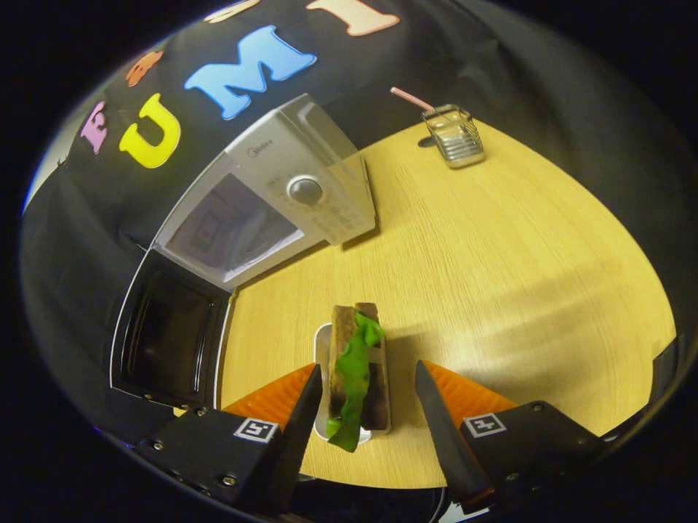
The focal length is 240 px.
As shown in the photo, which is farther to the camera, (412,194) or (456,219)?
(412,194)

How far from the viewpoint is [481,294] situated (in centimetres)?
22.2

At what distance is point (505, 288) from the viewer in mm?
209

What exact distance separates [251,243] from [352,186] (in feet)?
0.83

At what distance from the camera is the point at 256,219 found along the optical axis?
39.8 cm

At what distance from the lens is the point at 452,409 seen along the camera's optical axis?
77 mm

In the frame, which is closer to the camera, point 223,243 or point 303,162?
point 303,162

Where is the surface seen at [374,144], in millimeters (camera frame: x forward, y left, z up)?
(606, -67, 388)

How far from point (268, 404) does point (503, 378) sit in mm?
200

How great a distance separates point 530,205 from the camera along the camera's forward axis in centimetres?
23.7

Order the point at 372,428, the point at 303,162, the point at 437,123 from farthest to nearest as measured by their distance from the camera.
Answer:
1. the point at 437,123
2. the point at 303,162
3. the point at 372,428

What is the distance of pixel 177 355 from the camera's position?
0.35m

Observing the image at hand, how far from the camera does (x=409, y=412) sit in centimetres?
19.1

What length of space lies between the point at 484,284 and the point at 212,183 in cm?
39.0

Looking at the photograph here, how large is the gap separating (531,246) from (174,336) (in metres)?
0.62

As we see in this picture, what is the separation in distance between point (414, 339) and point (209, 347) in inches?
17.37

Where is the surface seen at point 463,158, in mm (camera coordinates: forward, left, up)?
(335, -189, 203)

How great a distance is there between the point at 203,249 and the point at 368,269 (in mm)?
358

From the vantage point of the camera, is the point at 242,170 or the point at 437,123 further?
the point at 437,123

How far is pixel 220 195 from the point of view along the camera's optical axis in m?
0.32

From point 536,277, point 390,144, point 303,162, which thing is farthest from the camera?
point 390,144

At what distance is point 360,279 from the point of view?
0.34m

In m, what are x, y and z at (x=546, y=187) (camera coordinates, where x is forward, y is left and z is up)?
(0.232, -0.272, 0.126)
